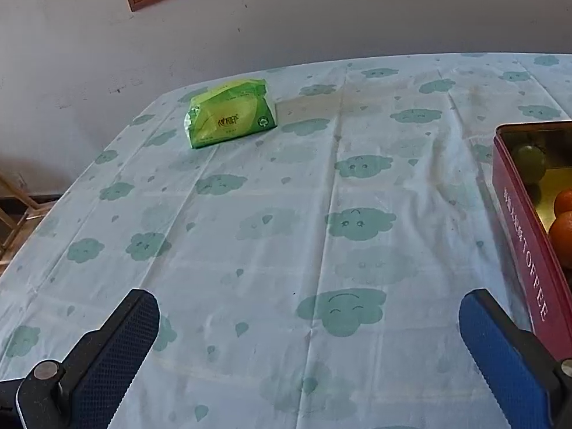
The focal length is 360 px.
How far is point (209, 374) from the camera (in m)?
0.241
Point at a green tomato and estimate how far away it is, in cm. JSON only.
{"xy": [526, 156], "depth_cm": 28.7}
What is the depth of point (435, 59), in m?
0.631
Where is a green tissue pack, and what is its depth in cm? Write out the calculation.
Position in the image: (235, 108)
Edges: (220, 85), (233, 138)
Size in the image = √((233 − 220)² + (138 − 85)²) = 55 px
Actual size ≈ 8.2 cm
Depth = focal length × actual size ÷ size in the image = 360 × 8.2 ÷ 55 = 53.7 cm
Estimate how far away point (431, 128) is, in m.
0.444
